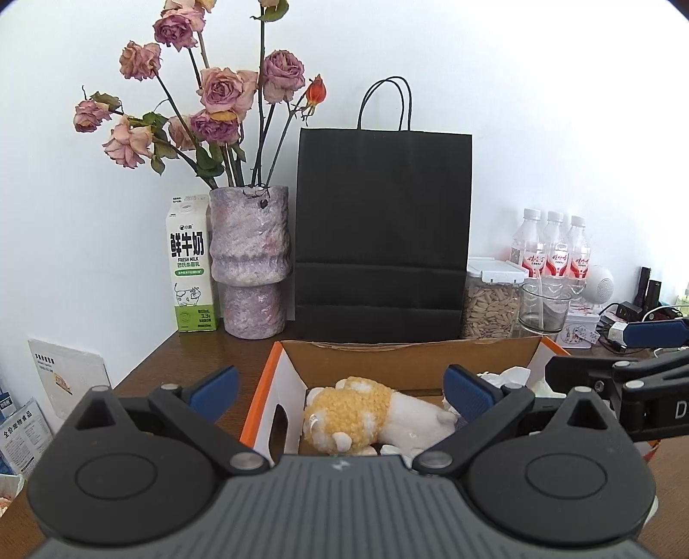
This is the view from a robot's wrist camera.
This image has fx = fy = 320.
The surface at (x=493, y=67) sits 18.1 inches from the camera.
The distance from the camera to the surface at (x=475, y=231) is 21.9 inches.
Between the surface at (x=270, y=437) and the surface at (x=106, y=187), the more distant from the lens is the surface at (x=106, y=187).
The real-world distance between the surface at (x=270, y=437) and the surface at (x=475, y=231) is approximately 19.6 inches.
